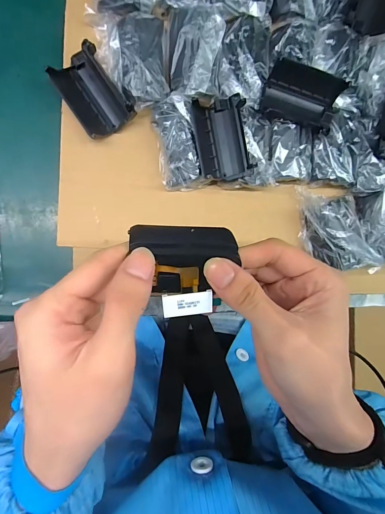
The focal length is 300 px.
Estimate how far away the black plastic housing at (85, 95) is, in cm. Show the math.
Edges: (71, 57), (122, 128)
Physical span: about 7.7 cm
Span in the image = sqrt((122 - 71)^2 + (128 - 57)^2) = 87 px
Depth = focal length * physical span / span in the image = 300 * 7.7 / 87 = 26.6 cm
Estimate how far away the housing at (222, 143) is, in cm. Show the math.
Edges: (218, 98), (227, 181)
Physical span: about 7.6 cm
Span in the image = sqrt((227 - 218)^2 + (181 - 98)^2) = 83 px
Depth = focal length * physical span / span in the image = 300 * 7.6 / 83 = 27.5 cm
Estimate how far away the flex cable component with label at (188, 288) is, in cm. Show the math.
Edges: (152, 294), (213, 294)
Physical span: about 3.7 cm
Span in the image = 213 - 152 = 61 px
Depth = focal length * physical span / span in the image = 300 * 3.7 / 61 = 18.2 cm
